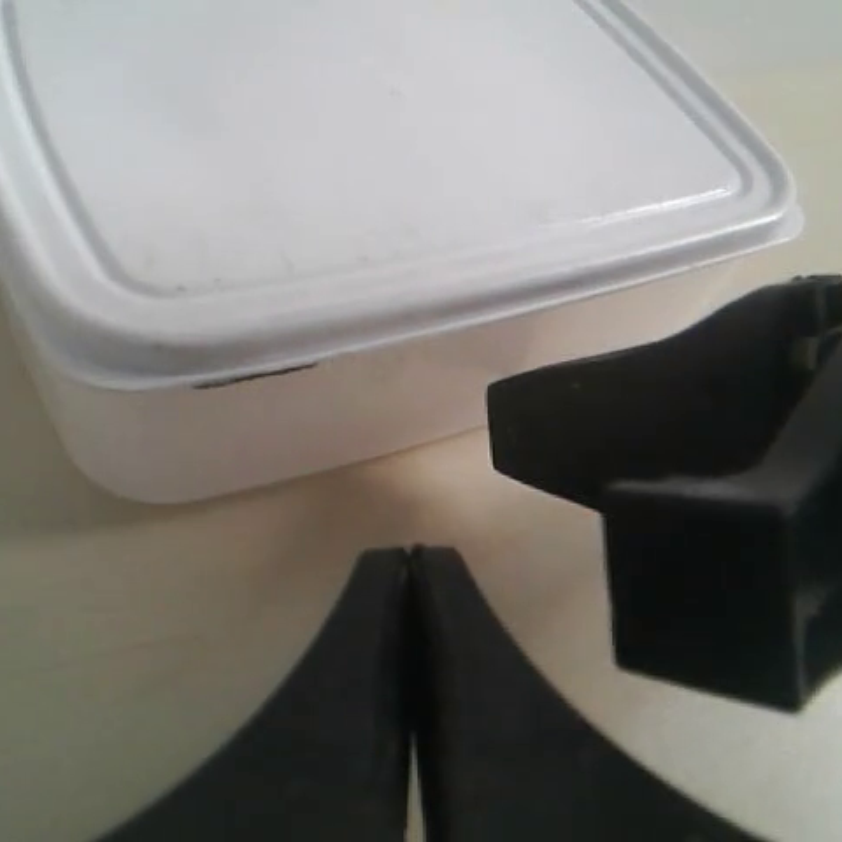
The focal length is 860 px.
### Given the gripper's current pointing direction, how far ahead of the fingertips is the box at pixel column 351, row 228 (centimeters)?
About 7.2 cm.

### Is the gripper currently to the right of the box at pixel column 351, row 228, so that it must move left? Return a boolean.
True

